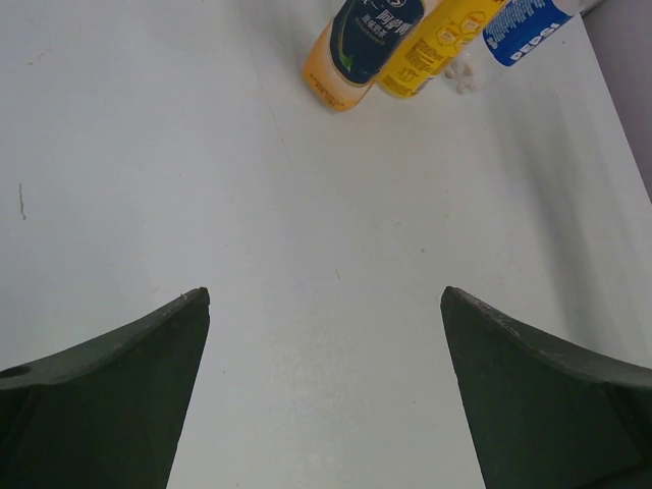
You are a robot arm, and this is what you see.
Turning the camera which way, right or left, would fail to move the yellow bottle at (458,20) toward the centre of the frame? Left.
Suppose two grippers wait at opposite side edges of the image. Which one, left or right, has the longer reach to the yellow bottle at (458,20)? Left.
